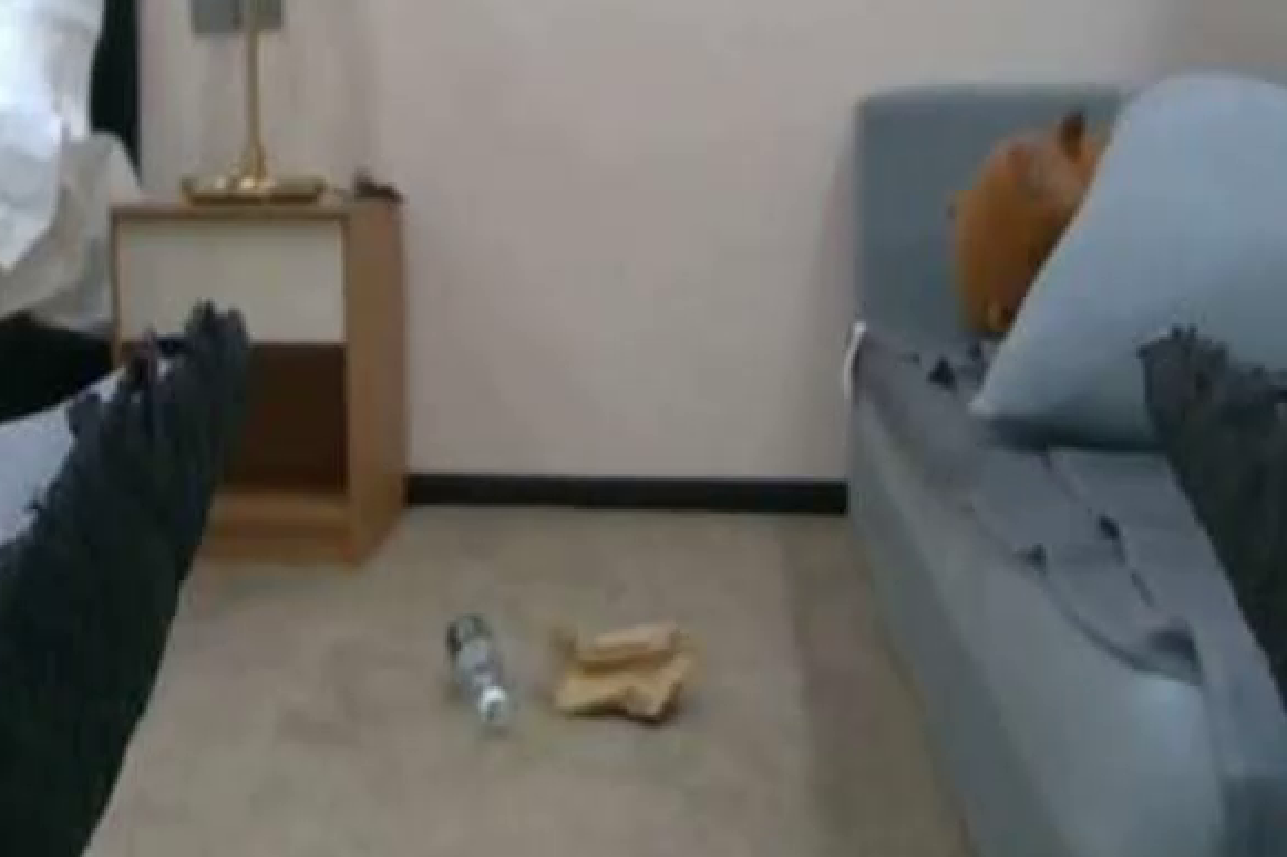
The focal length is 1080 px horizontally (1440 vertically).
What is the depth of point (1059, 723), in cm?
61.4
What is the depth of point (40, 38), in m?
1.786
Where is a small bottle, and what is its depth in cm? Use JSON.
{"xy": [470, 645], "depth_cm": 130.1}
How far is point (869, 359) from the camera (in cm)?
152.4
